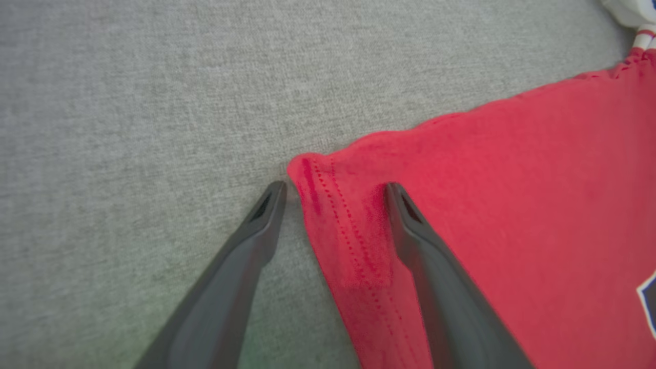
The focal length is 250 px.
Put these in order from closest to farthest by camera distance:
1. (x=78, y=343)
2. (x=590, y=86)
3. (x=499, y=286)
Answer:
(x=78, y=343) < (x=499, y=286) < (x=590, y=86)

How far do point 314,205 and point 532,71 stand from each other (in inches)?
5.69

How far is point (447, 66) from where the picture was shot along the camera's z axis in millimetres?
123

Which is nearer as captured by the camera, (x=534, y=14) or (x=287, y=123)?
(x=287, y=123)

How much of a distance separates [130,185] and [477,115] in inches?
5.75

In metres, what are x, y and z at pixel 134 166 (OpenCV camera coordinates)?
(-0.066, -0.003, 0.083)

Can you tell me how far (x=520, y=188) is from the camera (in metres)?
0.115

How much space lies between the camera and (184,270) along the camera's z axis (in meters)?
0.080

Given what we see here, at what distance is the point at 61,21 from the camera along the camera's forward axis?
0.090 m

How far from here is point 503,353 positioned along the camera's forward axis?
4.9 centimetres

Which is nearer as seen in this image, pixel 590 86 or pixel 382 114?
pixel 382 114

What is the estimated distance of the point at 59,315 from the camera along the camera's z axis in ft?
0.229

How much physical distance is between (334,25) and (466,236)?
110 millimetres

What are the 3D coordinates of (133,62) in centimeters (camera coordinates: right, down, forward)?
(-7.4, -4.3, 9.1)

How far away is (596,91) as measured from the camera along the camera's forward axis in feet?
0.468

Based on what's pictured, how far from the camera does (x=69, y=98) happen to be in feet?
0.274

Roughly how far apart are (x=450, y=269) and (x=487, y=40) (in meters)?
0.133

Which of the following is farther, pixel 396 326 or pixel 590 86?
pixel 590 86

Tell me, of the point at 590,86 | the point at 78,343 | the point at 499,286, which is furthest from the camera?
the point at 590,86

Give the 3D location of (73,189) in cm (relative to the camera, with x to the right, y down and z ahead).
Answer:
(-8.4, 0.5, 7.8)

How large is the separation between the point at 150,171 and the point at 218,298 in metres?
0.051

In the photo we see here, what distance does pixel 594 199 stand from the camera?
125 millimetres
